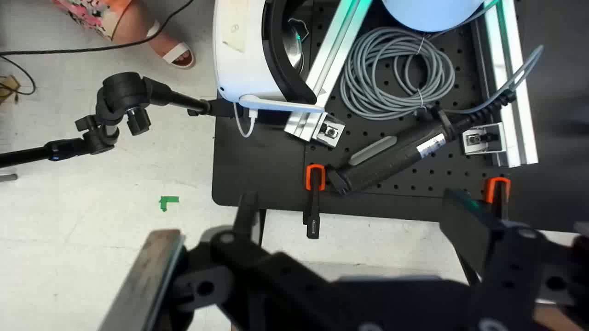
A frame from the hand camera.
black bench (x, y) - [257, 161]
